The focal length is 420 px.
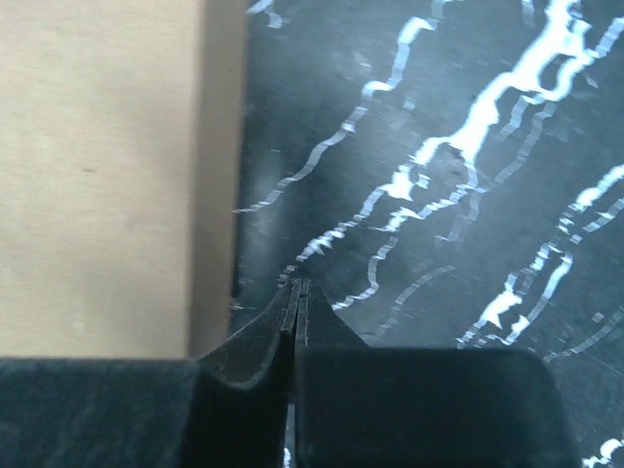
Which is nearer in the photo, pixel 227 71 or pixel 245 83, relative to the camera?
pixel 227 71

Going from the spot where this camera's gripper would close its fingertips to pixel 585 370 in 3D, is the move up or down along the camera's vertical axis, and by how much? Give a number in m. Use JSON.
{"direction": "down", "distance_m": 0.039}

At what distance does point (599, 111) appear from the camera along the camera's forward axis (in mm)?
148

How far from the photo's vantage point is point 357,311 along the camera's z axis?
0.173 meters

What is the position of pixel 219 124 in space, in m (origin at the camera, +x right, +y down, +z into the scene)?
(-0.027, -0.032, 0.124)

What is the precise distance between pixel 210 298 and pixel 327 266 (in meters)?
0.051

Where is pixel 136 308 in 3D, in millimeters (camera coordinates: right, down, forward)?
(-48, 21, 117)

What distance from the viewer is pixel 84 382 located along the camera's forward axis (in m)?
0.032

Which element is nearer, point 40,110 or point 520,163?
point 40,110

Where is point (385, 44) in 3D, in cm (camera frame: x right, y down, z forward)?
(2.5, -6.5, 14.5)

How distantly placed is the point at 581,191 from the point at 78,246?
170mm

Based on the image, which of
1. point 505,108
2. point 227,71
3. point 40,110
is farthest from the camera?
point 505,108

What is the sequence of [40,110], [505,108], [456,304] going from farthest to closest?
1. [456,304]
2. [505,108]
3. [40,110]

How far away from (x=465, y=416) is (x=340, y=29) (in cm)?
14.1

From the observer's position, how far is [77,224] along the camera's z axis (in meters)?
0.112

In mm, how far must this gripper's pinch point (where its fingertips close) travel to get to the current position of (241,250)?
32

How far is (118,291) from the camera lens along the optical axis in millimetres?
116

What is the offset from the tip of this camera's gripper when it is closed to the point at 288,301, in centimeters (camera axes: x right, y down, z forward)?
(-0.2, 0.0, -3.2)

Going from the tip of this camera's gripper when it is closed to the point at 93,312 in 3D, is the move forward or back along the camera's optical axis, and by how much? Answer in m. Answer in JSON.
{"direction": "back", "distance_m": 0.031}

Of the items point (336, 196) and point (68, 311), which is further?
point (336, 196)

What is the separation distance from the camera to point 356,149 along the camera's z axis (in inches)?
6.10

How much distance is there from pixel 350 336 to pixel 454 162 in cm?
9.1

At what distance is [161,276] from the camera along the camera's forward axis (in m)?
0.115

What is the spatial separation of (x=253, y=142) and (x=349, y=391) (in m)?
0.135

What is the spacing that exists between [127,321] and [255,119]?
81mm

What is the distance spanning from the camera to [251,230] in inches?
6.50

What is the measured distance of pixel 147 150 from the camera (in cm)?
10.6
